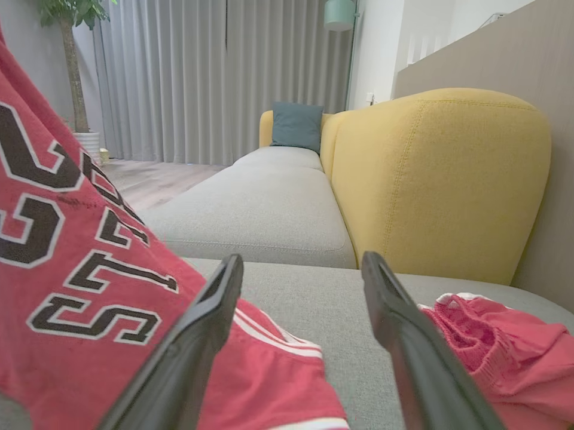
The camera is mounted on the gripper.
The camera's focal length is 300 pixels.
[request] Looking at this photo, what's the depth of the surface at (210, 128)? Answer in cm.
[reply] 373.2 cm or so.
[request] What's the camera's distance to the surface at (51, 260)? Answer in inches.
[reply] Roughly 6.9 in from the viewpoint.
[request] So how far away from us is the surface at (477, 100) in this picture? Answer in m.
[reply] Depth: 0.511 m.
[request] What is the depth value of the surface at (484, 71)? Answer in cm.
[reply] It's roughly 81.3 cm from the lens.
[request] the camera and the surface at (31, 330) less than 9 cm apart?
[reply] No.
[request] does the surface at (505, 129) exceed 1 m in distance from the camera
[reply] No.
